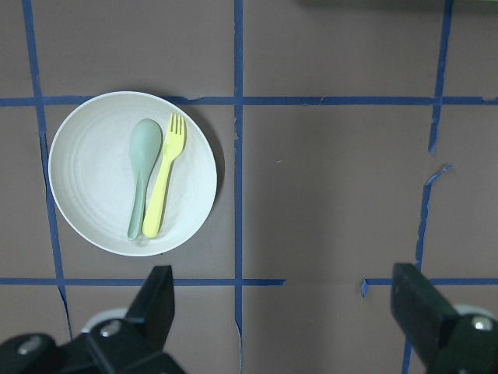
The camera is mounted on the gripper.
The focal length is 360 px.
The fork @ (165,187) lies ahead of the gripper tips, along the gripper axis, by 28.6 centimetres.
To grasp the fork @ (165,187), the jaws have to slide left.
